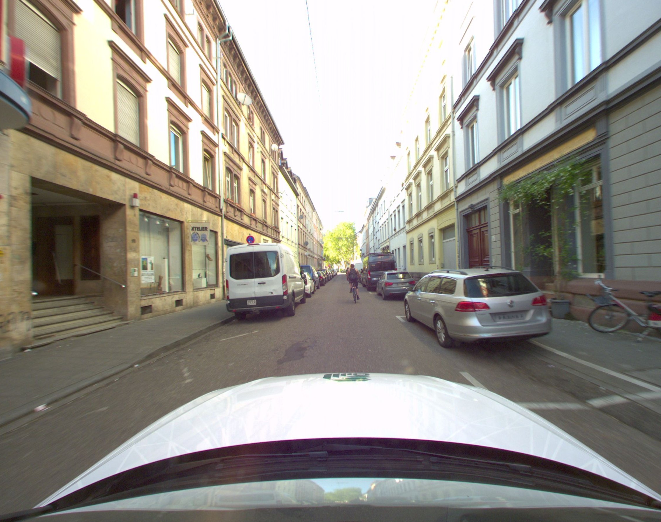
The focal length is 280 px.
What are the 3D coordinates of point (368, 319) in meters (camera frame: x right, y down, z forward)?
(1.15, 1.74, 8.40)

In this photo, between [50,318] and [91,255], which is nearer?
[50,318]

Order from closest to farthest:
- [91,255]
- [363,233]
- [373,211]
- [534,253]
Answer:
[534,253] → [91,255] → [373,211] → [363,233]

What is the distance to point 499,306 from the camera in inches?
180

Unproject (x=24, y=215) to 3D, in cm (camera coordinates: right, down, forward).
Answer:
(-597, -86, 582)

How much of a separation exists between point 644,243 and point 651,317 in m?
1.47

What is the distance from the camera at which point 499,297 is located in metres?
4.59

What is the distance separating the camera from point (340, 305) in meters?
12.0

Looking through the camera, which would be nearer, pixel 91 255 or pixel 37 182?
pixel 37 182

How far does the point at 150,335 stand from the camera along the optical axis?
7036 mm

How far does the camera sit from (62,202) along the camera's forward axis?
28.2 feet

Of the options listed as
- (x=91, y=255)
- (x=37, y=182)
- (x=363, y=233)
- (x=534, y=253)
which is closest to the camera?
(x=37, y=182)

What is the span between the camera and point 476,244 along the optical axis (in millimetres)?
12168

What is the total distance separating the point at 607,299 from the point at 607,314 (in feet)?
1.99

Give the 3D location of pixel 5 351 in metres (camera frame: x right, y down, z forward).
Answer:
(-5.83, 1.62, 5.32)

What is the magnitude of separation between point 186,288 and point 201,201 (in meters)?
3.94

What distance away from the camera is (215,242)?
47.3 ft

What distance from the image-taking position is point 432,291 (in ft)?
20.0

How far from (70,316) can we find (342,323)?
6874 millimetres

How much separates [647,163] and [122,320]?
12726 millimetres

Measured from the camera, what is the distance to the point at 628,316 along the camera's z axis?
480cm

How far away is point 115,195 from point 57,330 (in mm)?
3714

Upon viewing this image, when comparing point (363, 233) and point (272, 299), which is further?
point (363, 233)
